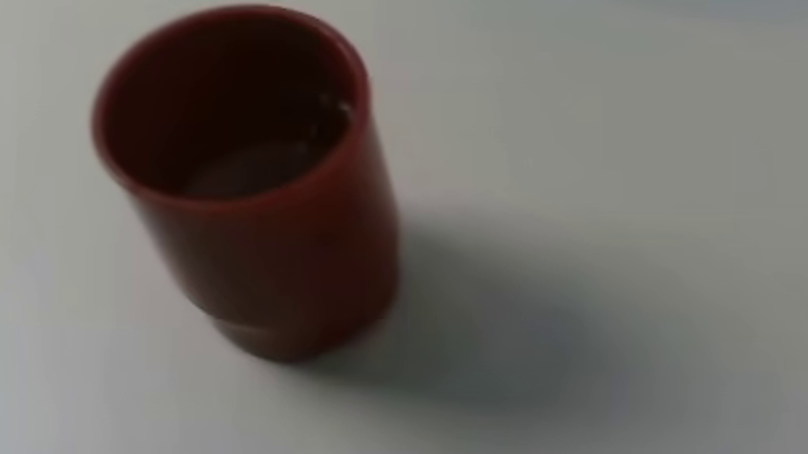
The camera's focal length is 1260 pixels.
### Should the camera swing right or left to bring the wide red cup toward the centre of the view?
Left

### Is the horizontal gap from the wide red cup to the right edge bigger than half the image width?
Yes

